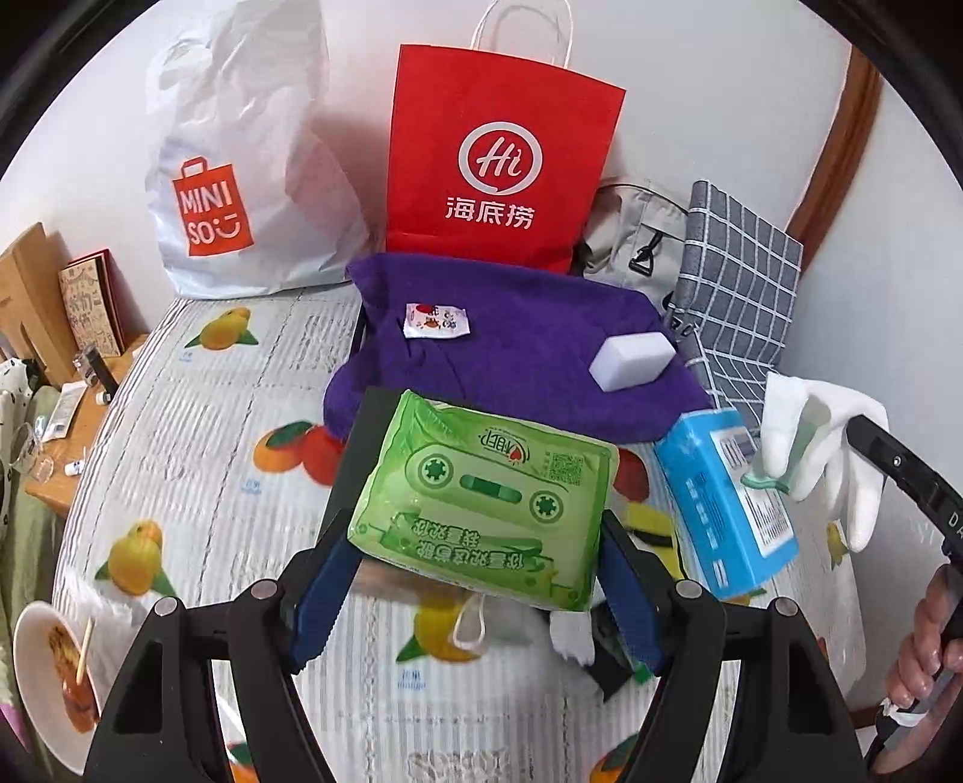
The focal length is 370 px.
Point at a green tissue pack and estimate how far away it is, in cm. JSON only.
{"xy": [469, 499], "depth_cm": 9.9}
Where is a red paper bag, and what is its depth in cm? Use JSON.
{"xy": [499, 142], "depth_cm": 29.2}
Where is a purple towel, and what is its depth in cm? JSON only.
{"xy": [540, 327], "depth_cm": 38.5}
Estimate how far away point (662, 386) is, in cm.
35.8
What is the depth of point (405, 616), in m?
0.206
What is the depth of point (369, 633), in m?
0.194
